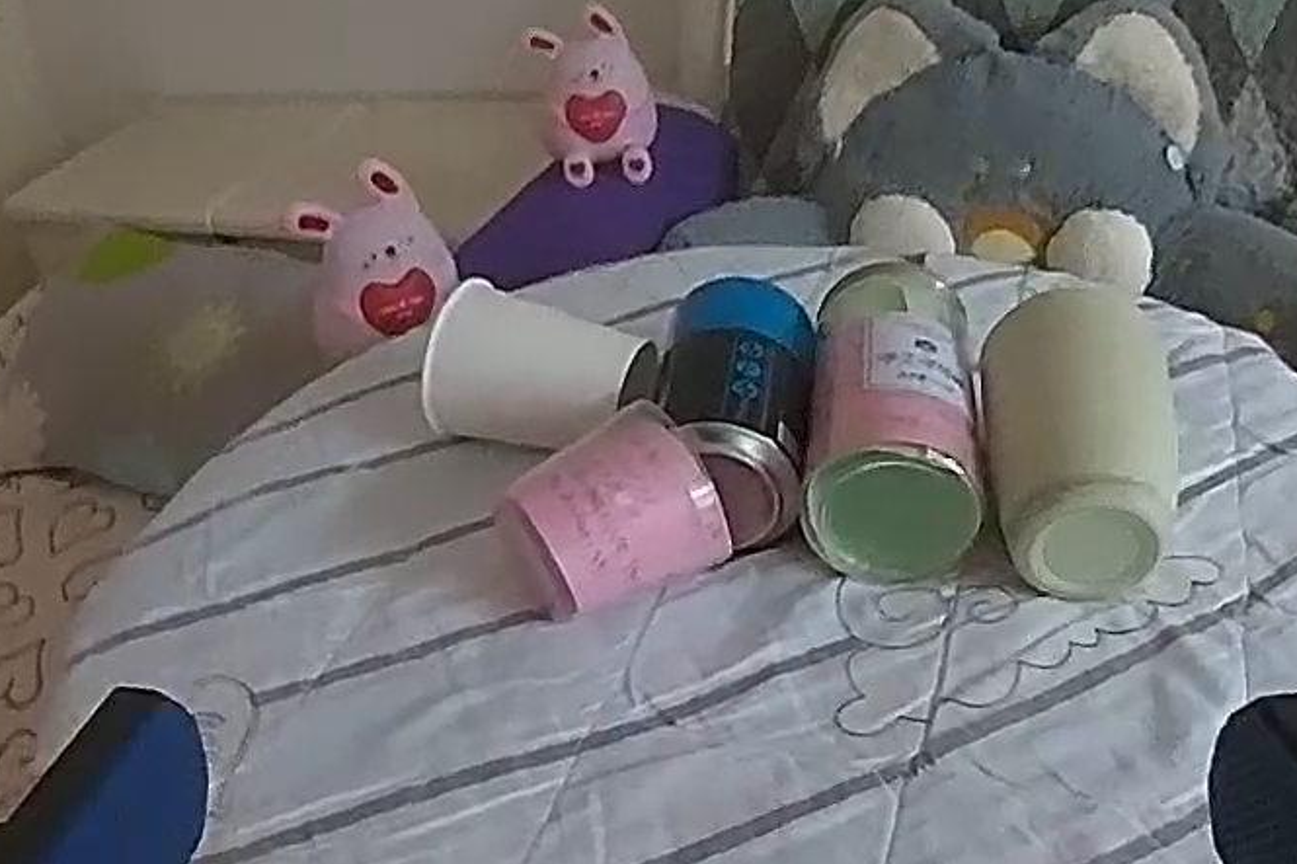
In which direction, rightward or leftward from the camera, would a sideways sweep of the blue-and-black cup at pixel column 744, row 365 bring it into contact with the white paper cup at pixel column 529, row 365?
A) rightward
B) leftward
B

If the photo were rotated 90 degrees counterclockwise, would the white paper cup at pixel column 529, row 365 appear above or below the pink-and-green cup at pixel column 888, row 432?
A) below
B) above
A

In a frame centered on the pink cup at pixel column 619, row 521 with image x pointing right, is the x coordinate of the pink-and-green cup at pixel column 888, row 432 positive or negative?
A) positive
B) negative
A

In the horizontal range covered by the pale green cup at pixel column 1087, row 443 and the blue-and-black cup at pixel column 744, row 365, is the blue-and-black cup at pixel column 744, row 365 at the left or right end?
A) left
B) right
A

If the wrist camera rolled 180 degrees about its lens axis, on which side of the pale green cup at pixel column 1087, row 443 would the pink cup at pixel column 619, row 521 appear, right or left?
A) left
B) right
B

If the picture were mirrored top-to-bottom, would the pink cup at pixel column 619, row 521 then sit nearer the top edge than the white paper cup at pixel column 529, row 365?
A) no
B) yes
B

